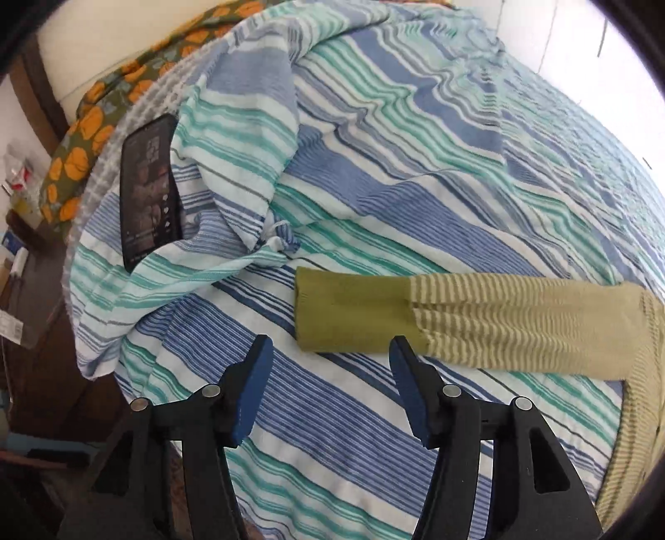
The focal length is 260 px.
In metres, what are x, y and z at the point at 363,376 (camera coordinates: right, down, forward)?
(0.023, 0.069, 0.161)

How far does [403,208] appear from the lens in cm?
21.9

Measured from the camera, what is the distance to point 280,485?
0.13m

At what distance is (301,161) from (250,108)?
2.71 inches

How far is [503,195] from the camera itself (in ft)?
0.74

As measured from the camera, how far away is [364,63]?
0.23 metres

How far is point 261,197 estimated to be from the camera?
0.615 ft

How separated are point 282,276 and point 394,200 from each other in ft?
0.39

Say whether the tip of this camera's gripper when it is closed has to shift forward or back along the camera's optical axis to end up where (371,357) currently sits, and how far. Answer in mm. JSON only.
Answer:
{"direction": "forward", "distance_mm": 37}

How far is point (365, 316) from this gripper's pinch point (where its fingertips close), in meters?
0.05

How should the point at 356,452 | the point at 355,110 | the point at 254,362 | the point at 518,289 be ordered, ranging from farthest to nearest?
the point at 355,110 > the point at 518,289 > the point at 356,452 > the point at 254,362

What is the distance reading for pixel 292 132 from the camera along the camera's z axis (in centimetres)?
19.7

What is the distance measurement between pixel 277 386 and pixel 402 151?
0.24 metres

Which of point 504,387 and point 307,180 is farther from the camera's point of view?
point 307,180

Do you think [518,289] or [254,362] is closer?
[254,362]

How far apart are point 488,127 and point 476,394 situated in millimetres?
360

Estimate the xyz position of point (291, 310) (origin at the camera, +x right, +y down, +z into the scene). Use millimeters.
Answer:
(-26, 25, 178)

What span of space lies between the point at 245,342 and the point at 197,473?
0.410 feet

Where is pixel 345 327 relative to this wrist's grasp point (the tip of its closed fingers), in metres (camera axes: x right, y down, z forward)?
(0.011, 0.001, 0.038)

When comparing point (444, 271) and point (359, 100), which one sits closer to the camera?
point (444, 271)

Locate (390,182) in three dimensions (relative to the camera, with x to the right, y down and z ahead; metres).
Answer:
(0.055, -0.084, 0.218)

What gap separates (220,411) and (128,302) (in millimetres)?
131

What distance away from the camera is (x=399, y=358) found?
10.2 centimetres

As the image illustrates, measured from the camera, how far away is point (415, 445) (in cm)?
13.7

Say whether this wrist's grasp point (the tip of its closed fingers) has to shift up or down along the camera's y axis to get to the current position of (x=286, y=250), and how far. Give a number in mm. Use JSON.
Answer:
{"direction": "up", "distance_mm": 54}

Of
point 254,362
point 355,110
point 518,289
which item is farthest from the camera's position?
point 355,110

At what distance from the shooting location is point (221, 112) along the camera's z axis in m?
0.17
